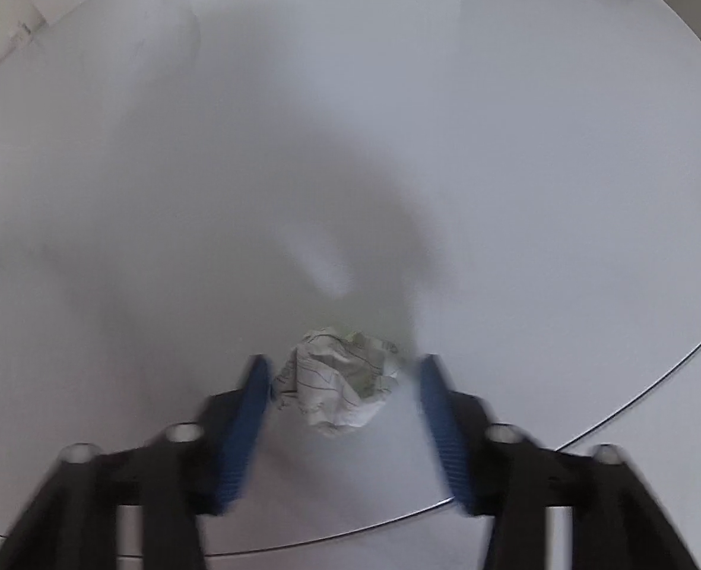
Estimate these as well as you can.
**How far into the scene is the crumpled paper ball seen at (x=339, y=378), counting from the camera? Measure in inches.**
approximately 4.4 inches

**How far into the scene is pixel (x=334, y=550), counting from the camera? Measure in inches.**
approximately 4.4 inches

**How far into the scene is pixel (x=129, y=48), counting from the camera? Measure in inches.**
approximately 9.0 inches

